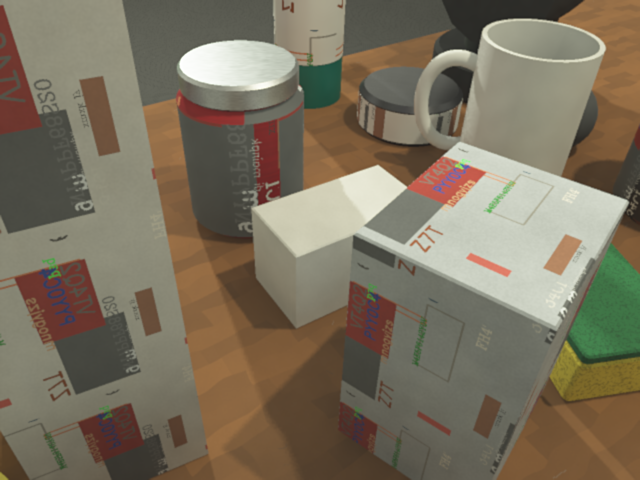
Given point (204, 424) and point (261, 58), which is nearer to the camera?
point (204, 424)

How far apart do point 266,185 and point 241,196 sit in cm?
1.6

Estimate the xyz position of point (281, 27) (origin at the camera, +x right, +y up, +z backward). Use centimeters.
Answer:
(-3.2, 17.5, -46.7)

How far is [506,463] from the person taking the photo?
24.8 centimetres

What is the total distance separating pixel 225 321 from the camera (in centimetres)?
30.7

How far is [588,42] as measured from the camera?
36.1 centimetres

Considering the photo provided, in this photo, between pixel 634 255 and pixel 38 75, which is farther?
pixel 634 255

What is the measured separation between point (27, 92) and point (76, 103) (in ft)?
0.04

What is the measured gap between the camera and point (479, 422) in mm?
194

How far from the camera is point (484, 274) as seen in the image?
6.70 inches

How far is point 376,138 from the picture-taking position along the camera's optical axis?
463 millimetres

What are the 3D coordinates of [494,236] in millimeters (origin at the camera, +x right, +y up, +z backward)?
(57, 1, -184)

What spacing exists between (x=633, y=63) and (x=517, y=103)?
1.150 feet

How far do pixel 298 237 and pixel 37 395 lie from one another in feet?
0.45

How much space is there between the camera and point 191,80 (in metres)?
0.30

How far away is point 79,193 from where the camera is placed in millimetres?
148

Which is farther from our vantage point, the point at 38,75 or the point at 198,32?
the point at 198,32
